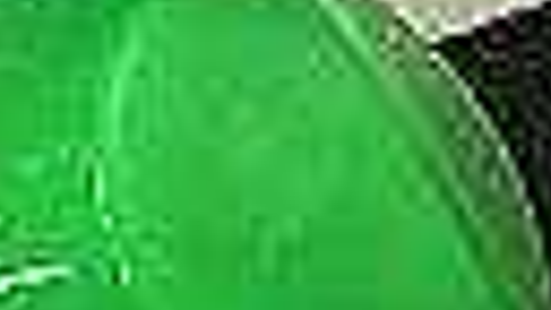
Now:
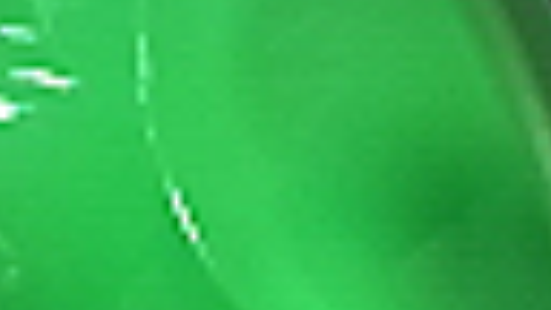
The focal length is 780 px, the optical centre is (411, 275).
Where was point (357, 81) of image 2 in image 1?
out of view
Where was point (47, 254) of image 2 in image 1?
out of view
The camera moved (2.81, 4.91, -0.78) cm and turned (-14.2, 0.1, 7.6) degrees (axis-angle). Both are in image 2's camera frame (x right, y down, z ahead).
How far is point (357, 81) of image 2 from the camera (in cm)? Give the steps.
Same point in image 1: out of view, so can't triangulate
Depth by eye: about 16.6 cm
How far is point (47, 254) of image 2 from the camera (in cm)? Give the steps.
Same point in image 1: out of view, so can't triangulate
Depth by eye: about 19.8 cm
